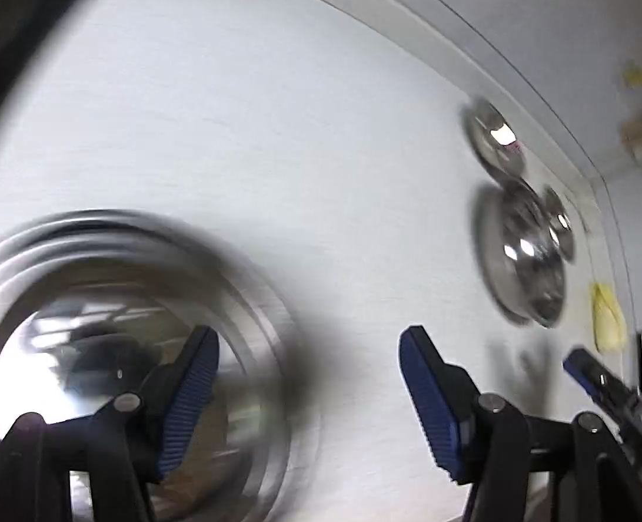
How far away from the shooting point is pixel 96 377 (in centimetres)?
14.8

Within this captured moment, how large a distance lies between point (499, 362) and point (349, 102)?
299 mm

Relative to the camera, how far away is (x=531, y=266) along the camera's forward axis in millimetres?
404

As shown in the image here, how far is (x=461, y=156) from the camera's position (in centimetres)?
40.5

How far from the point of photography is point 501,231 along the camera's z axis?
34.1 centimetres

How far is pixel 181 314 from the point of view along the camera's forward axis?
18.0cm

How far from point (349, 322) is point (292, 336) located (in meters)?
0.04

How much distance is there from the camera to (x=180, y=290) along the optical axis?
18.4 centimetres

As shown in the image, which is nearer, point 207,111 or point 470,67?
point 207,111

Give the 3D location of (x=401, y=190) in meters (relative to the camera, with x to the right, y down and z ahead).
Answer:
(0.072, -0.062, 0.315)

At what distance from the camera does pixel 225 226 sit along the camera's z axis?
21.2 cm

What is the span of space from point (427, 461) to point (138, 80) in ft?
1.15

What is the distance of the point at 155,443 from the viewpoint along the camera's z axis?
0.07 meters

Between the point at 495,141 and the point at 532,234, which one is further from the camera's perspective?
the point at 495,141

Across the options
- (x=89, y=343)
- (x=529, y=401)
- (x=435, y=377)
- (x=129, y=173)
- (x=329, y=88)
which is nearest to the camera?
(x=435, y=377)

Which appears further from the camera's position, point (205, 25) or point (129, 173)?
point (205, 25)

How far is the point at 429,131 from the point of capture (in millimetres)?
381

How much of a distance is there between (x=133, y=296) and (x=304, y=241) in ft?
0.38

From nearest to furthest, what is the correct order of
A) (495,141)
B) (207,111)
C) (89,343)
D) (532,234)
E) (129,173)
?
(89,343) → (129,173) → (207,111) → (532,234) → (495,141)

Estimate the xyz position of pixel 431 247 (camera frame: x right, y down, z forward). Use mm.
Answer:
(100, -12, 317)

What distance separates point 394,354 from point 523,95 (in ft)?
1.62

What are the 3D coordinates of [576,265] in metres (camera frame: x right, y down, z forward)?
(0.505, 0.018, 0.586)

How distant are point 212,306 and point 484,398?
15.1 centimetres
